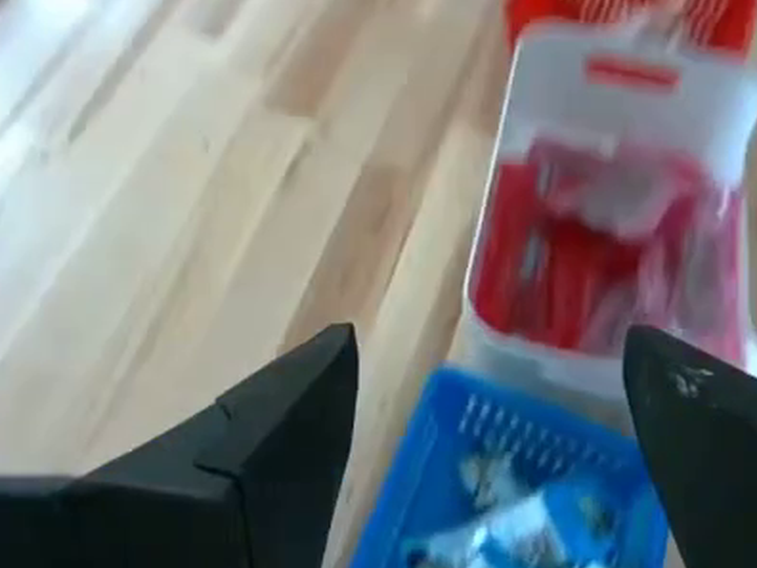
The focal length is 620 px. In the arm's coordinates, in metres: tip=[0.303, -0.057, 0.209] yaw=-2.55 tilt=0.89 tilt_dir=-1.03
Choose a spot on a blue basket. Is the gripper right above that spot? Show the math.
Blue basket: pixel (473, 417)
Spot straight below the gripper: (436, 523)
Error right in the picture ~ 0.016 m
Error up in the picture ~ 0.043 m
Picture right, in the arm's axes = (cos(yaw), sin(yaw)) = (cos(-2.55), sin(-2.55)) = (-0.830, -0.558)
Picture up, in the arm's axes = (-sin(yaw), cos(yaw)) = (0.558, -0.830)
Move = error right * picture right + error up * picture up = 0.016 * (-0.830, -0.558) + 0.043 * (0.558, -0.830) = (0.011, -0.045) m
New position = tip + move = (0.303, -0.057) + (0.011, -0.045) = (0.314, -0.102) m
Distance to move = sqrt(0.011**2 + (-0.045)**2) = 0.046 m
Lined up (within 0.02 m)? 0.046 >= 0.02, so no
